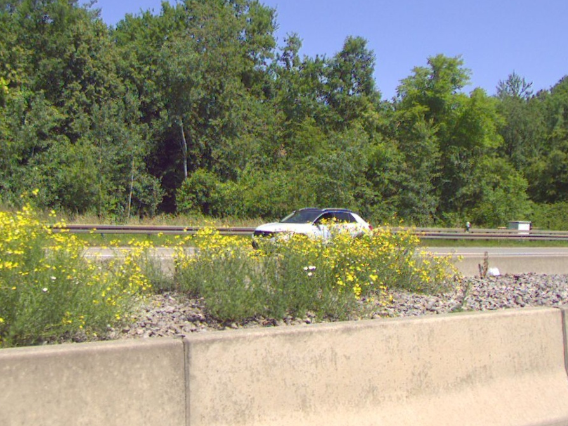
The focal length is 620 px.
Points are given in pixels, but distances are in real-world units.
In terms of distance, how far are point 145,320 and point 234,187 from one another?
34.3m

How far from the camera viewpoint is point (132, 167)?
33.6 m

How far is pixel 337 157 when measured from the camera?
139 ft

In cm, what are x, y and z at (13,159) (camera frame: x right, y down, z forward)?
(-1368, -262, 2985)

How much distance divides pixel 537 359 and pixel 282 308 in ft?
6.42

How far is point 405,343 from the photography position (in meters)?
4.33

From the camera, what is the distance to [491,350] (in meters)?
4.88

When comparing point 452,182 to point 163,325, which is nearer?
point 163,325

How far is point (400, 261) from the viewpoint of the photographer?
6.62m

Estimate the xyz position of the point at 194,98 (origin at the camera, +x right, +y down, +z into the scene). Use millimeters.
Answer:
(-5843, -7161, 40292)

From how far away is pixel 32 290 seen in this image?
143 inches

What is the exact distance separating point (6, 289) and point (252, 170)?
123ft

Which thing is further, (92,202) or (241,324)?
(92,202)

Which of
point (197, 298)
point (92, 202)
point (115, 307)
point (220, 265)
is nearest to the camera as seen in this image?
point (115, 307)

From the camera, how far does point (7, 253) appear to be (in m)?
3.28

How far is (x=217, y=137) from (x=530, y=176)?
33623 millimetres

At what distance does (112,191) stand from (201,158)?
7942 millimetres

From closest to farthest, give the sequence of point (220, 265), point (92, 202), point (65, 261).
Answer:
point (65, 261)
point (220, 265)
point (92, 202)

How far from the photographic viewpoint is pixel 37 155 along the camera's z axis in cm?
3404

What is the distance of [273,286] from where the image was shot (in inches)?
199

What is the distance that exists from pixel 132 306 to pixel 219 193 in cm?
3473

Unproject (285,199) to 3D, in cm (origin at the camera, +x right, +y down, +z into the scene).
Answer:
(-1, -74, 3460)

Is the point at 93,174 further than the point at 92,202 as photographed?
Yes
